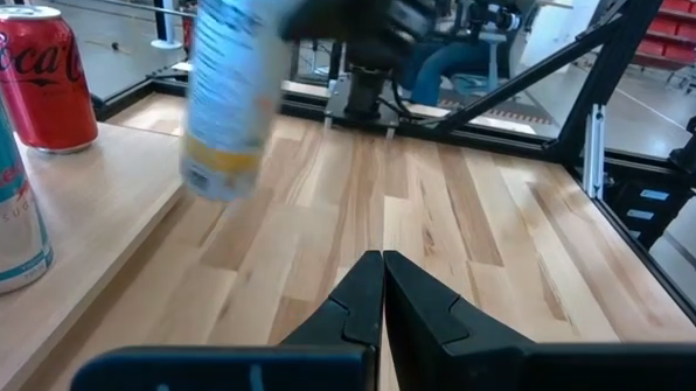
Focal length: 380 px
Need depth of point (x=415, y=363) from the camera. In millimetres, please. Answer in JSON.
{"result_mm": 73}
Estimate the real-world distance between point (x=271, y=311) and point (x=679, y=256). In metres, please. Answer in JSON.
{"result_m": 2.604}
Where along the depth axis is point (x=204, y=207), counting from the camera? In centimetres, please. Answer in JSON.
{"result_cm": 41.1}
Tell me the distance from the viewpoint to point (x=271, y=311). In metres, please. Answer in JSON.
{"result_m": 0.308}
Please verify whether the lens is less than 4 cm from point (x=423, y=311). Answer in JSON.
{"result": false}
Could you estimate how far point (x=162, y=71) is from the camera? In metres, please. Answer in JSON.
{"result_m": 0.698}
